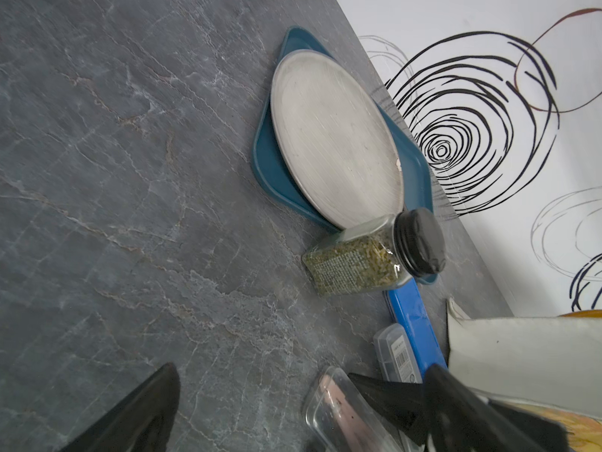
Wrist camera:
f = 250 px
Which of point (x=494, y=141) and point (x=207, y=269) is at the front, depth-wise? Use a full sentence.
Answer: When point (x=494, y=141) and point (x=207, y=269) are compared by distance to the camera, the closer is point (x=207, y=269).
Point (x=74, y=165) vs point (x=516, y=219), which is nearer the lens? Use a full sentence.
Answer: Of point (x=74, y=165) and point (x=516, y=219), nearest the camera position is point (x=74, y=165).
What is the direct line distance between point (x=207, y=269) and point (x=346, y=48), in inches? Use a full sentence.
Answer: distance from point (x=207, y=269) to point (x=346, y=48) is roughly 15.0 inches
